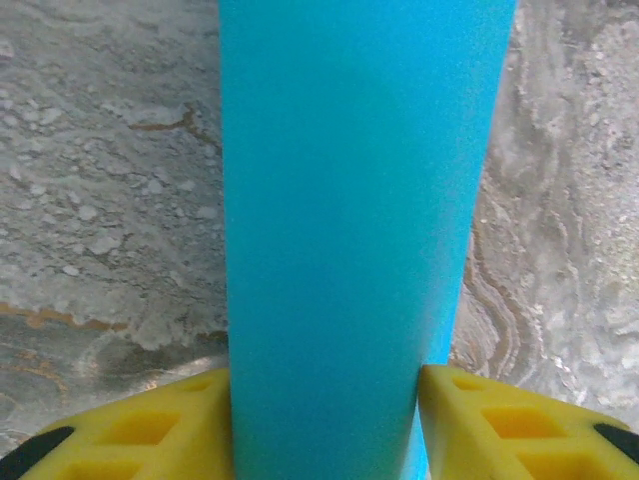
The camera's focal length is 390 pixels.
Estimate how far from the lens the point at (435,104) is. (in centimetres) 6.4 cm, roughly.
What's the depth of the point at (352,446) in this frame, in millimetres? Close to 80 mm.
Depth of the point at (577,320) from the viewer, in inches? The depth is 6.2 in.
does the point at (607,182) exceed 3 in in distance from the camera Yes
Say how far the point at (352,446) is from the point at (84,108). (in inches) Approximately 3.4 in.
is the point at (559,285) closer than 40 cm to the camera Yes
